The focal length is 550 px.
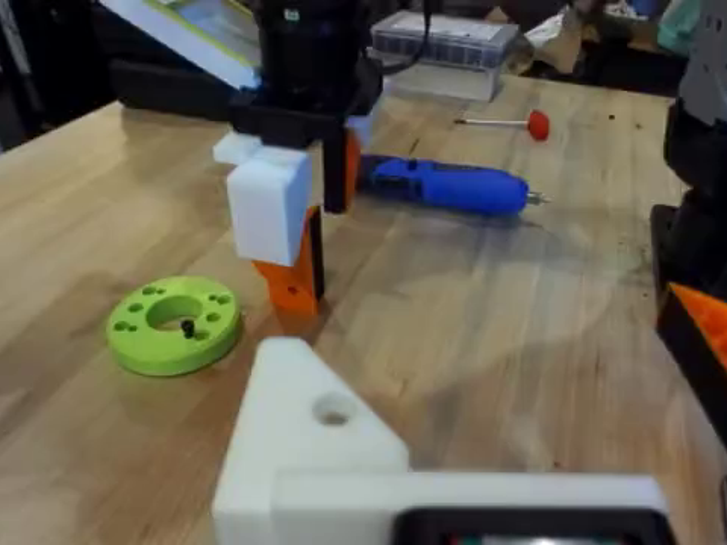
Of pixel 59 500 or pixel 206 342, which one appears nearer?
pixel 59 500

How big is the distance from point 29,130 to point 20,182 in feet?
6.342

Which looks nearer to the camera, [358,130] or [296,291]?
[358,130]

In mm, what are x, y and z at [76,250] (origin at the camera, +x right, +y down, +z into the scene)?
(-248, -19, 498)

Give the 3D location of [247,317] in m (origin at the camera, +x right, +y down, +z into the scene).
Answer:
(-0.088, 0.034, 0.428)

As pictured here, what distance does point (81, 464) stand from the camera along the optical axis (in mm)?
328

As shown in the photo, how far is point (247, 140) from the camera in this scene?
30.8 cm

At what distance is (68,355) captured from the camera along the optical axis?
15.63 inches

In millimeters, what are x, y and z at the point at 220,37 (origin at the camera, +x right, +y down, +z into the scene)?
(-83, -138, 332)

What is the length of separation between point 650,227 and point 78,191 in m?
0.578

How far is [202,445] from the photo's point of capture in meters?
0.336

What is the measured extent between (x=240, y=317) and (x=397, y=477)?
321 millimetres

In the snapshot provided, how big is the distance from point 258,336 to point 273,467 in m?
0.299

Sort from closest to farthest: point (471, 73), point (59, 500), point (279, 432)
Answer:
point (279, 432), point (59, 500), point (471, 73)

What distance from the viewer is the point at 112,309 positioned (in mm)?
435

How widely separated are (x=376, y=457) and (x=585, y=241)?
1.482ft

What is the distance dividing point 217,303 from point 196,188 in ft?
0.730

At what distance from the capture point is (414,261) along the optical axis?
48.7 cm

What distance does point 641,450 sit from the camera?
12.93 inches

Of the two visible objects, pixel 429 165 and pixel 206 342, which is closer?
pixel 206 342

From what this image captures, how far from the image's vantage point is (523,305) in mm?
440

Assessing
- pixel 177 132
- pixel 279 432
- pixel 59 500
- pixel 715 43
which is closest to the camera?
pixel 279 432

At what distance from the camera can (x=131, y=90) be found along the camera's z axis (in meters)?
0.744
